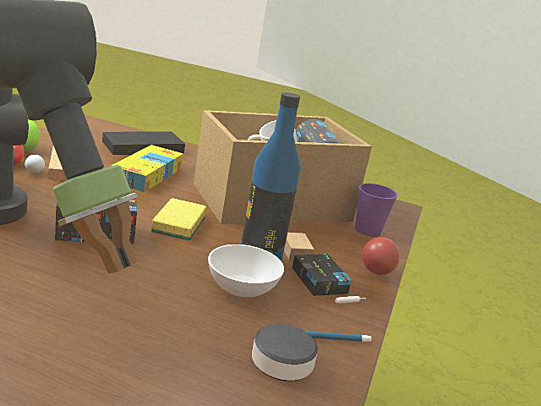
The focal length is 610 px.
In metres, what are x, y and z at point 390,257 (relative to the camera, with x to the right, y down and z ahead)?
(0.209, 0.095, 1.069)

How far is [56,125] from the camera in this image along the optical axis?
59.5 cm

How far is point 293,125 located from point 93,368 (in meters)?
0.471

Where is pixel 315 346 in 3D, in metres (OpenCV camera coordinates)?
(0.060, 0.190, 0.811)

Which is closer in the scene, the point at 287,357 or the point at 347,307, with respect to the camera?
the point at 287,357

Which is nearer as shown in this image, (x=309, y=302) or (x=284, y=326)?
(x=284, y=326)

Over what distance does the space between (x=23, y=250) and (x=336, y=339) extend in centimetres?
51.7

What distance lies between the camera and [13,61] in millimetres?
561

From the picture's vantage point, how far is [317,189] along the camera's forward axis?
1.237 meters

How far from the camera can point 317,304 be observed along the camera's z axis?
97.6 cm

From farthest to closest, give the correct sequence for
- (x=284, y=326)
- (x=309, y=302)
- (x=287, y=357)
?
(x=309, y=302)
(x=284, y=326)
(x=287, y=357)

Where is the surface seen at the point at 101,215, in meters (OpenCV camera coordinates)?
(-0.286, 0.021, 1.012)

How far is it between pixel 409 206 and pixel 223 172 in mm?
506

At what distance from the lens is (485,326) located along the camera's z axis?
2357mm

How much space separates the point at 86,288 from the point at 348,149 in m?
0.590

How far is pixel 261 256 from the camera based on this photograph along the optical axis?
1.013 meters

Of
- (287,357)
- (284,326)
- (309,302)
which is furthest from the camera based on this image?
(309,302)

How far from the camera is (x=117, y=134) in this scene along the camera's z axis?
1492mm

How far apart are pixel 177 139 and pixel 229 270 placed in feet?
2.012

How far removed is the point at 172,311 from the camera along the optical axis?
2.900ft

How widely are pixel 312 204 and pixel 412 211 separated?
11.68 inches

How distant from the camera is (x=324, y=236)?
121.5 cm
